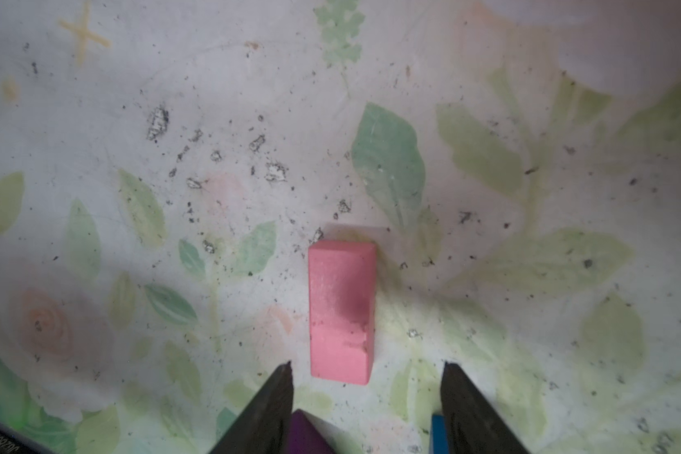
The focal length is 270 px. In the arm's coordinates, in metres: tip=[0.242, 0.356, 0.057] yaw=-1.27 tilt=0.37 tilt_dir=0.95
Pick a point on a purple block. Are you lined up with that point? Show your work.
Purple block: at (302, 430)
Spot straight below the gripper: (384, 316)
Gap right in the image: about -0.042 m
Gap up in the image: about -0.062 m
Image right, in the arm's axes = (cos(yaw), sin(yaw)) = (cos(-1.27), sin(-1.27)) = (0.296, -0.955)
Image up, in the arm's axes = (-sin(yaw), cos(yaw)) = (0.955, 0.296)
Move = gap right * image right + gap up * image up = -0.042 * (0.296, -0.955) + (-0.062) * (0.955, 0.296) = (-0.072, 0.022) m
Goal = tip + move = (0.242, 0.356) + (-0.072, 0.022) = (0.170, 0.378) m
Length of the move = sqrt((-0.072)^2 + 0.022^2) = 0.075 m
Lined up (within 0.02 m)? 0.075 >= 0.02, so no
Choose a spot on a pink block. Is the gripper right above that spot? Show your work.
Pink block: at (340, 262)
Spot straight below the gripper: (384, 316)
Gap right in the image: about -0.017 m
Gap up in the image: about 0.029 m
Image right, in the arm's axes = (cos(yaw), sin(yaw)) = (cos(-1.27), sin(-1.27)) = (0.296, -0.955)
Image up, in the arm's axes = (-sin(yaw), cos(yaw)) = (0.955, 0.296)
Move = gap right * image right + gap up * image up = -0.017 * (0.296, -0.955) + 0.029 * (0.955, 0.296) = (0.023, 0.025) m
Goal = tip + move = (0.242, 0.356) + (0.023, 0.025) = (0.265, 0.381) m
Length of the move = sqrt(0.023^2 + 0.025^2) = 0.034 m
Lined up (within 0.02 m)? 0.034 >= 0.02, so no
